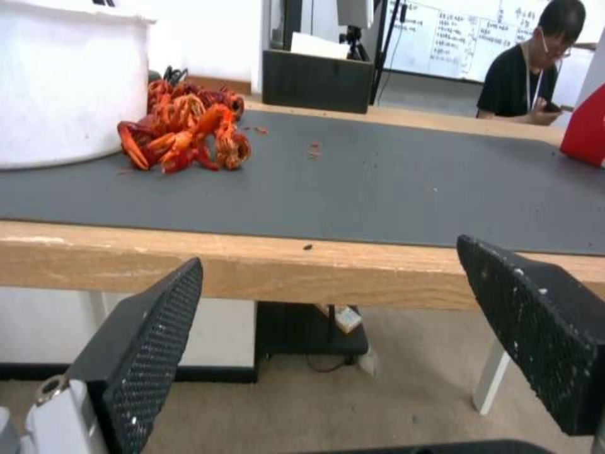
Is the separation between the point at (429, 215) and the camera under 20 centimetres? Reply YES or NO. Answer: NO
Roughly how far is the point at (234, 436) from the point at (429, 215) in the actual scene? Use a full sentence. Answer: Measured point to point, the point at (234, 436) and the point at (429, 215) are 90.6 centimetres apart.
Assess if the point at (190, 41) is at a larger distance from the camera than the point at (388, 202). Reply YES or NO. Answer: YES
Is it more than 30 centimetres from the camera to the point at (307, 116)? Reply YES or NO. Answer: YES
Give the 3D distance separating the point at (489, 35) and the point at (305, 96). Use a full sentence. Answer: The distance from the point at (489, 35) to the point at (305, 96) is 270.6 centimetres.
